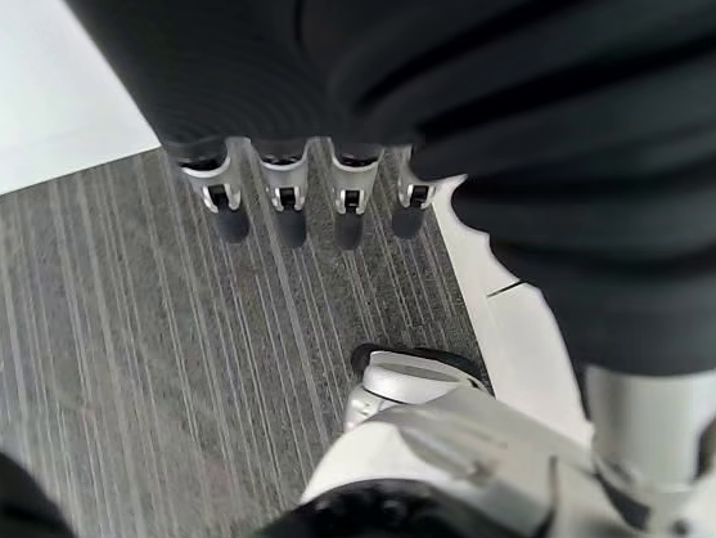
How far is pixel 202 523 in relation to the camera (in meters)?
0.61

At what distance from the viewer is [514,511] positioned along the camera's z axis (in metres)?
0.11

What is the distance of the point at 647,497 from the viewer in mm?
85

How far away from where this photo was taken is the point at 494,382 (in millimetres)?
604

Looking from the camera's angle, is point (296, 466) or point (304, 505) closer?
point (304, 505)

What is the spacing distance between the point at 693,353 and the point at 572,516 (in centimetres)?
7.5

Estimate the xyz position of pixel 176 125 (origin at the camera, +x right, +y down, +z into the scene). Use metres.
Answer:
(-0.037, -0.029, 0.082)

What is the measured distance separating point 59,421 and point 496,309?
0.74m

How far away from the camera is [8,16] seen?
17.46 inches

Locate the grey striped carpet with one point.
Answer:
(126, 331)

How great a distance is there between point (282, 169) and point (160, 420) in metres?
0.64

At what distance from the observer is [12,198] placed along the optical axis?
2.426 ft

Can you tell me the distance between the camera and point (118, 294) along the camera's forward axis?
27.12 inches

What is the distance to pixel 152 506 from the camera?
24.30 inches

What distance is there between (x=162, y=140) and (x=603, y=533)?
0.14 meters

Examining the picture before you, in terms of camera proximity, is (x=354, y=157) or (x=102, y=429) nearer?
(x=354, y=157)

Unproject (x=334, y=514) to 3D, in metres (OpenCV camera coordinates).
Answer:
(-0.007, 0.068, 0.108)
